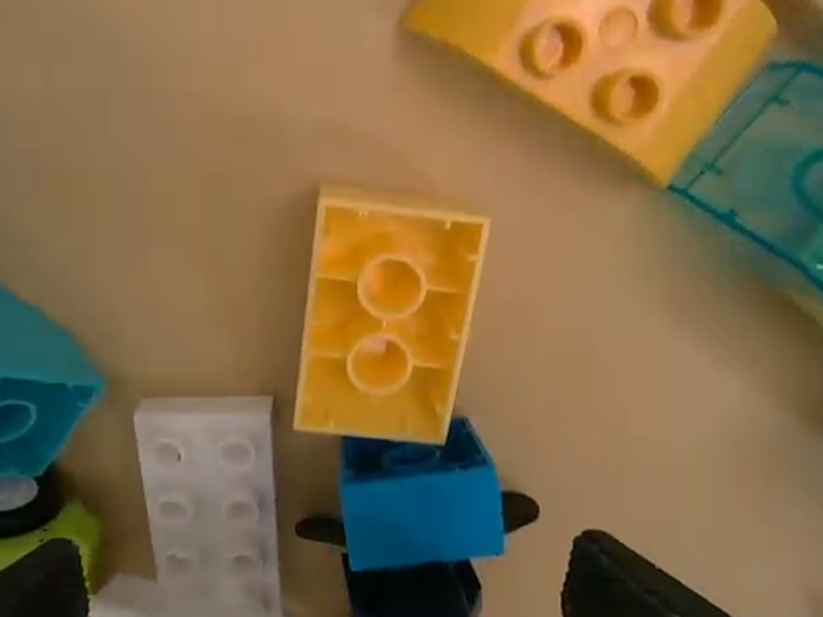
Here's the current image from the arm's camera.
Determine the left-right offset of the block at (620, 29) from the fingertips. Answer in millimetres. 51 right
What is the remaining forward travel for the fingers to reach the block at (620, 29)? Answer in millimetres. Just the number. 52
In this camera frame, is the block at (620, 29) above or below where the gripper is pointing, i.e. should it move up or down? up
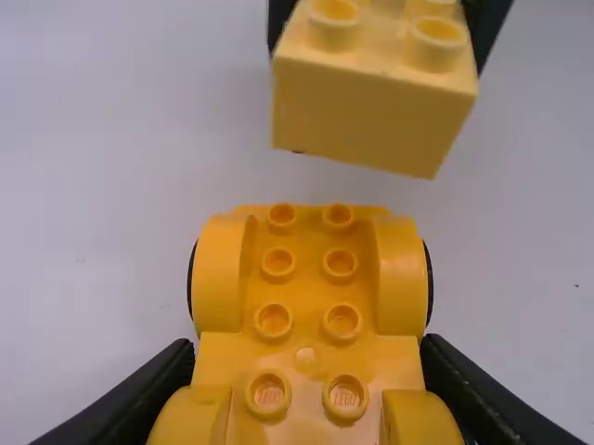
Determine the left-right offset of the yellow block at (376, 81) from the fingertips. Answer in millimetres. 11 right
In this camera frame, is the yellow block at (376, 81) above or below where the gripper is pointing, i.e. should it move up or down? up
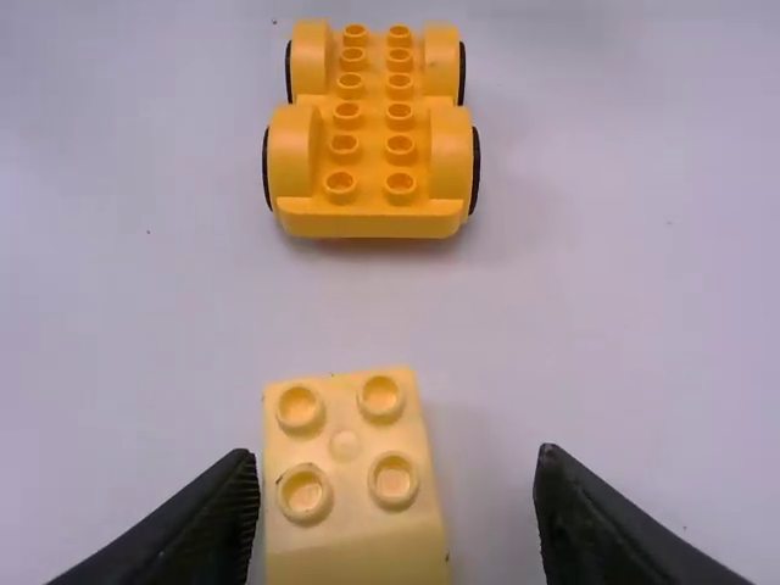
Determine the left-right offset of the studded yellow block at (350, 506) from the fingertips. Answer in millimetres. 8 left
